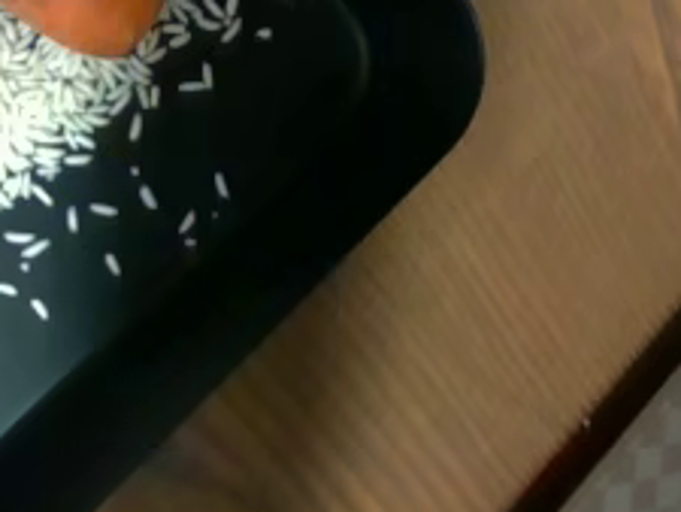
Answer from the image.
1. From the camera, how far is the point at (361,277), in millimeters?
The camera is 280 millimeters from the point at (361,277).
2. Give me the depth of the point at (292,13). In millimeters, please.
Looks like 250 millimeters.
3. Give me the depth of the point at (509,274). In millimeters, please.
That's 305 millimeters.
